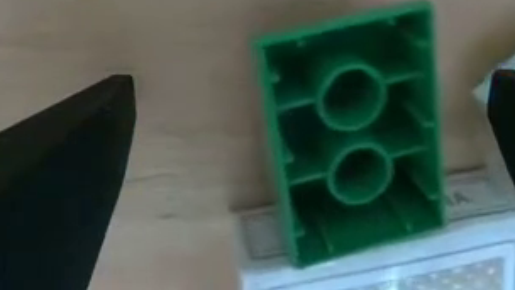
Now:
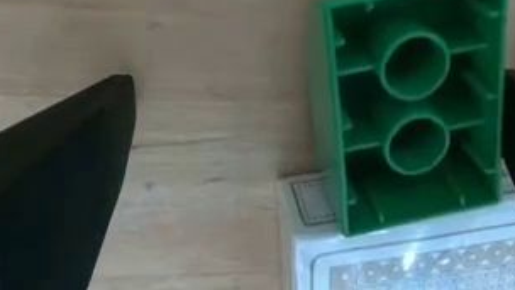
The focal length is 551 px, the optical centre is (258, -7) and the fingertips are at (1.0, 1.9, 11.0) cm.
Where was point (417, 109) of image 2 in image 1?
[358, 139]
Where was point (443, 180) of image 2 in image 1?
[388, 208]
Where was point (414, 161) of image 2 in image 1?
[358, 191]
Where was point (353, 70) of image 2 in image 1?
[293, 104]
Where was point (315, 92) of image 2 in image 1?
[260, 126]
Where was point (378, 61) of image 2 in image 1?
[316, 95]
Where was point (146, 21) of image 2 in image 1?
[95, 61]
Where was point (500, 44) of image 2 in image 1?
[432, 74]
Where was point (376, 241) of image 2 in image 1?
[326, 273]
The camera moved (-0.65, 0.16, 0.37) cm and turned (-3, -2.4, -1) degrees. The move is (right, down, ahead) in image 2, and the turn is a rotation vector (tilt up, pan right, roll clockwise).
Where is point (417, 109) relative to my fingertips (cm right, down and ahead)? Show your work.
Match in image 1: (358, 139)
Lens distortion: small
With the camera's turn undone = (358, 139) rotated by (3, 2.4, 1) degrees = (378, 112)
Shift in x = 378 - 417 = -39 px
Pixels from centre = 378 - 258 = 120 px
Depth = (focal length * move right - pixels from centre * move ahead) / shift = (551 * (-0.65) - 120 * 0.37) / (-39) = (-358.15 - 44.4) / (-39) = -402.55 / (-39) = 10.3 cm
Right of the camera = (x - centre x) * depth / focal length = (417 - 258) * 10.3 / 551 = 3.0 cm
Down from the camera = (y - centre y) * depth / focal length = (109 - (-7)) * 10.3 / 551 = 2.2 cm
Offset = (right, down, depth) - fingertips = (3.0, 2.2, 10.3) - (1.0, 1.9, 11.0) = (2.0, 0.3, -0.7) cm
Would closing now pinch that exact spot? yes
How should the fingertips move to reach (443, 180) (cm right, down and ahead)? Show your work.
Match in image 1: (388, 208)
Lens distortion: small
With the camera's turn undone = (388, 208) rotated by (3, 2.4, 1) degrees = (406, 180)
Shift in x = 406 - 443 = -37 px
Pixels from centre = 406 - 258 = 148 px
Depth = (focal length * move right - pixels from centre * move ahead) / shift = (551 * (-0.65) - 148 * 0.37) / (-37) = (-358.15 - 54.76) / (-37) = -412.91 / (-37) = 11.2 cm
Right of the camera = (x - centre x) * depth / focal length = (443 - 258) * 11.2 / 551 = 3.8 cm
Down from the camera = (y - centre y) * depth / focal length = (180 - (-7)) * 11.2 / 551 = 3.8 cm
Offset = (right, down, depth) - fingertips = (3.8, 3.8, 11.2) - (1.0, 1.9, 11.0) = (2.8, 1.9, 0.2) cm
Would closing now pinch that exact spot? no
